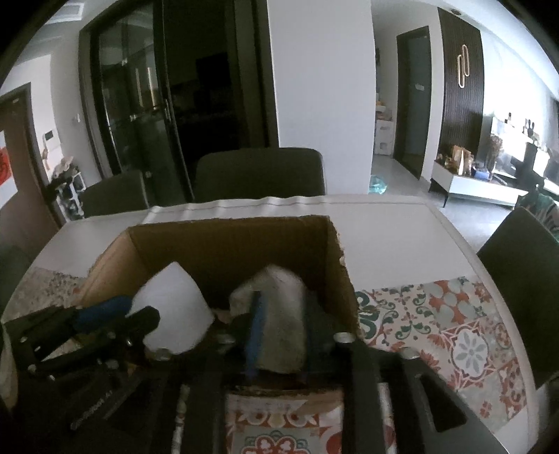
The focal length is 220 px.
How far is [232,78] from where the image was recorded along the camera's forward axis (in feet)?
3.531

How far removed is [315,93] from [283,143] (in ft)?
1.216

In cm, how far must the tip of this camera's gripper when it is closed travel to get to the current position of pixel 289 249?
8.5

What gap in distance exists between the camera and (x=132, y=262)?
21.4cm

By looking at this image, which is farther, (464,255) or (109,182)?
(109,182)

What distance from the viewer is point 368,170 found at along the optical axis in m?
1.299

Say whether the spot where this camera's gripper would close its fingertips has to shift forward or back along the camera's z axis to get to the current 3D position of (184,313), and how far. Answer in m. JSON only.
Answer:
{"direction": "forward", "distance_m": 0.046}

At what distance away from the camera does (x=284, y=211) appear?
487mm

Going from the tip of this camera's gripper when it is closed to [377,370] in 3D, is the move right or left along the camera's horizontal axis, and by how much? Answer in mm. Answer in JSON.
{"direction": "right", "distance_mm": 31}

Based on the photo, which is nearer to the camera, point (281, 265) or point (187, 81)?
point (281, 265)

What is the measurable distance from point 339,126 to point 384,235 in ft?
3.284

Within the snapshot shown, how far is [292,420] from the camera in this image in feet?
0.560

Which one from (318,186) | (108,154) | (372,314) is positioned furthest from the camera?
(108,154)

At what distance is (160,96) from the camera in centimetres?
107.2

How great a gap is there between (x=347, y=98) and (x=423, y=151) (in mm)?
1827

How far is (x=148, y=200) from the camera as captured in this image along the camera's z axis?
24.30 inches

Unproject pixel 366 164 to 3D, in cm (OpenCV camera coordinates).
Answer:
(54.7, -49.5, 127.1)

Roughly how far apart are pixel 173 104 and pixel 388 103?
10.319 ft

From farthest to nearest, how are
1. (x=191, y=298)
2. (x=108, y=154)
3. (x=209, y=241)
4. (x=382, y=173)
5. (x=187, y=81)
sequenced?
1. (x=382, y=173)
2. (x=108, y=154)
3. (x=187, y=81)
4. (x=209, y=241)
5. (x=191, y=298)

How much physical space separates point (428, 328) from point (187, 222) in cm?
33.3

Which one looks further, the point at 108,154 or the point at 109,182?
the point at 108,154

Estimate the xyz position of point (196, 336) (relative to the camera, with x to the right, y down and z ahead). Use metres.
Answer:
(-0.082, 0.091, 0.178)

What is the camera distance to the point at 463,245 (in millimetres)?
346

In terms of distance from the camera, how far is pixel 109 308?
12.3cm

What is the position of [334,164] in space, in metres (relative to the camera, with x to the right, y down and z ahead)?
(0.327, -0.483, 1.287)

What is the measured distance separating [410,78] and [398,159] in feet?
4.475

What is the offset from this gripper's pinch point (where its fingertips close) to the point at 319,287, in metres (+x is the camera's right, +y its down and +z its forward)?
(0.041, 0.017, 0.111)
